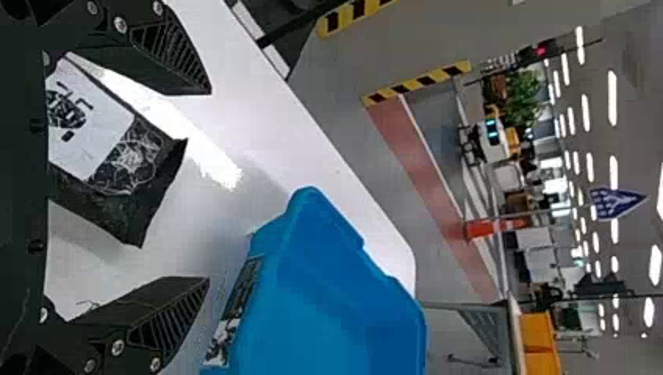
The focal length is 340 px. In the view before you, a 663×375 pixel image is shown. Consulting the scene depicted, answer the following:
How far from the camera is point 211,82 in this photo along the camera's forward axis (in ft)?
1.111

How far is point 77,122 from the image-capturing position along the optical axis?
20.1cm

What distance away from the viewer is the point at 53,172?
0.634 feet

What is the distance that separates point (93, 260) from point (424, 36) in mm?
2269

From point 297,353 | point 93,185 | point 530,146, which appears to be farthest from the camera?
point 530,146

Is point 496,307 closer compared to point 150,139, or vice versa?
point 150,139

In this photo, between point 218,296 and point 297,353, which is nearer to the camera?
point 218,296

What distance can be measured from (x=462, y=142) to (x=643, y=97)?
8.318 feet

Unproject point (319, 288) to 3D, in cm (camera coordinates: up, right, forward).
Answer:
(-12.6, -1.5, 41.8)

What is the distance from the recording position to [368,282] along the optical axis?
16.66 inches

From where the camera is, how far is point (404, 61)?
2.275m

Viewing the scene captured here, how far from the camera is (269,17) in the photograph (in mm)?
1824

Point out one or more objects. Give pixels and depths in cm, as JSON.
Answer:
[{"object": "packet", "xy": [118, 194], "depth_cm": 21.6}]

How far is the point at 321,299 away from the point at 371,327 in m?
0.126

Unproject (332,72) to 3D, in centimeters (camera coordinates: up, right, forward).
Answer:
(77.0, 0.3, 228.5)

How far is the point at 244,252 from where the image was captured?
330mm

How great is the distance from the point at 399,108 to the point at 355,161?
136.0 cm

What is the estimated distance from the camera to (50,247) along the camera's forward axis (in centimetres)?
20.3
